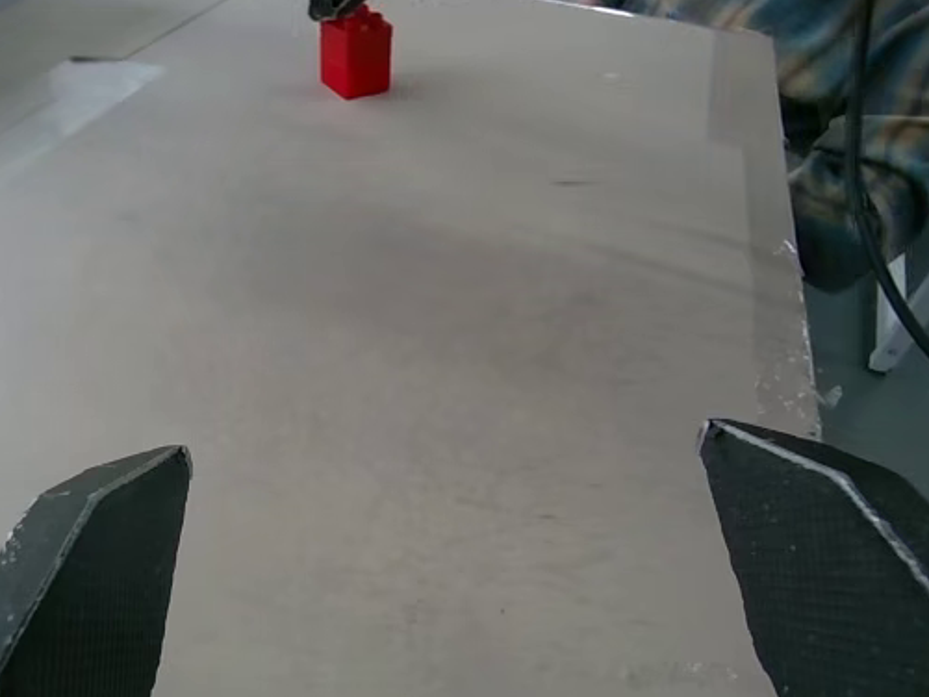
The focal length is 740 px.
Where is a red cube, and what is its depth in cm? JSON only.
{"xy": [356, 41], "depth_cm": 38.3}
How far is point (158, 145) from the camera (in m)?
0.34
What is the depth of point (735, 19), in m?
0.75
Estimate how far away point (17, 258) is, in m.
0.28
